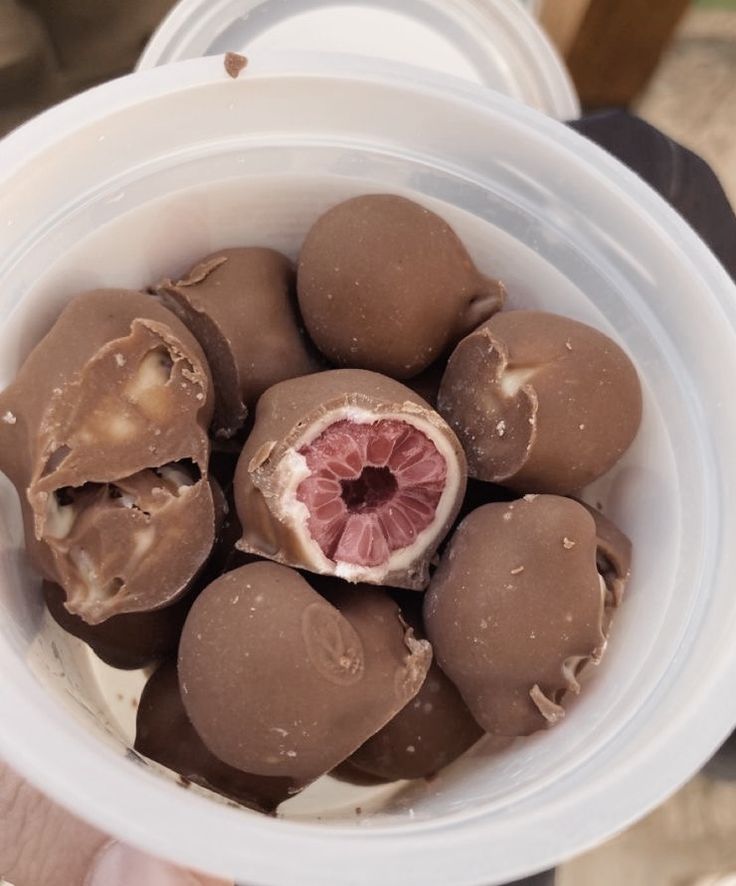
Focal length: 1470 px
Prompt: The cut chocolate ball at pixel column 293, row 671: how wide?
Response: 2.7 centimetres

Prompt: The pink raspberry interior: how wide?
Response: 1.8 centimetres

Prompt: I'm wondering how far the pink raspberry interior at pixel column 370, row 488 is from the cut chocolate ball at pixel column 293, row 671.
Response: 2.9 centimetres

